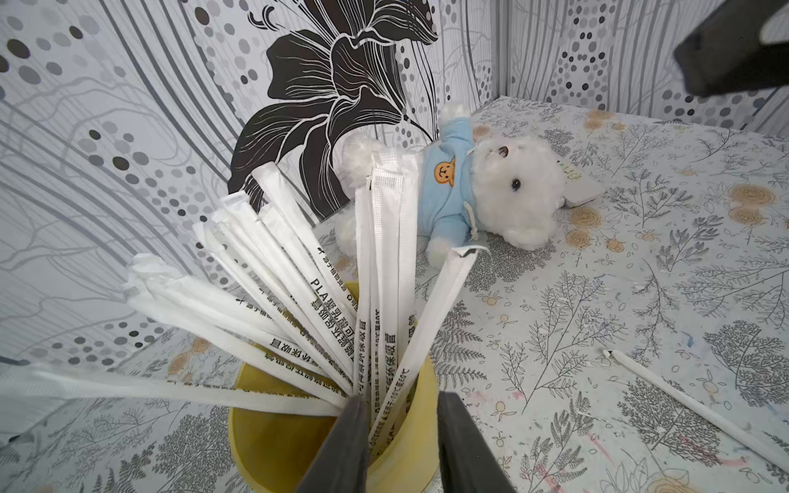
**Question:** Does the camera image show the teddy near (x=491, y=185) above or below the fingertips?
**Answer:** The teddy near (x=491, y=185) appears above the fingertips in the camera image.

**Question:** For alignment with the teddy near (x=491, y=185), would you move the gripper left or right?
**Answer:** I'm going with right.

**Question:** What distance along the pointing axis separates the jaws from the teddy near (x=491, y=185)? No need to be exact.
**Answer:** 26 cm ahead.

